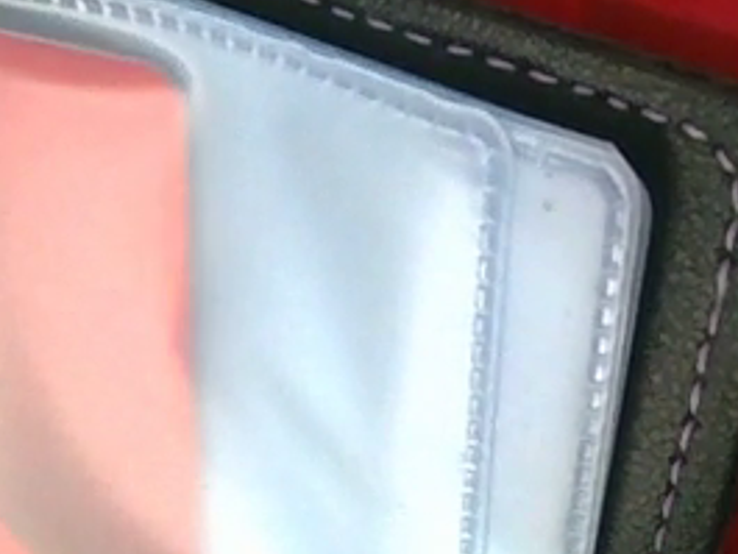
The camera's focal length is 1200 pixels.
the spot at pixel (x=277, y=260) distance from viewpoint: 9 cm
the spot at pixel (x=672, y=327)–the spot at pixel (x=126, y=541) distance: 6 cm
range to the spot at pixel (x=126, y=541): 11 cm
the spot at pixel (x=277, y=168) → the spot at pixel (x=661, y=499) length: 3 cm
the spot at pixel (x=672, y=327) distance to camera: 7 cm
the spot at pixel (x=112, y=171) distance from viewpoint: 9 cm
